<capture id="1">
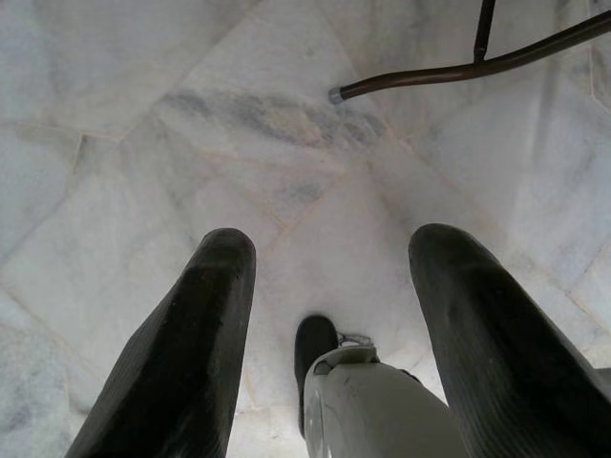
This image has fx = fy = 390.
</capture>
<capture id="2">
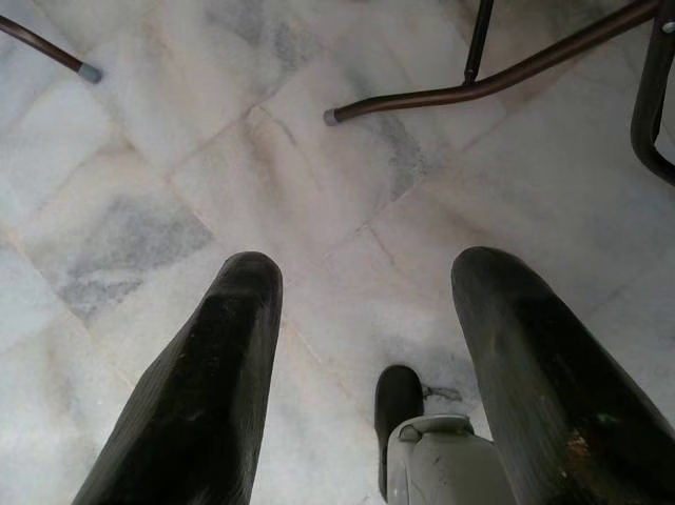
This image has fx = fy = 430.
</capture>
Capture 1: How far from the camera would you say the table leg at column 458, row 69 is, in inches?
20.8

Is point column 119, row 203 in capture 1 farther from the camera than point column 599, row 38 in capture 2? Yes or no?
yes

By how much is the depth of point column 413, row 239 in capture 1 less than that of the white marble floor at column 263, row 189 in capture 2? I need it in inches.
22.6

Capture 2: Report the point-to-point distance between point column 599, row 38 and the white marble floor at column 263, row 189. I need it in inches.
18.4

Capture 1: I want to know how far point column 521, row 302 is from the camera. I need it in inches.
2.7

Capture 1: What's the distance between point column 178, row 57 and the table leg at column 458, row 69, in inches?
17.5

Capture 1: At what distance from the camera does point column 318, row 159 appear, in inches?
25.4

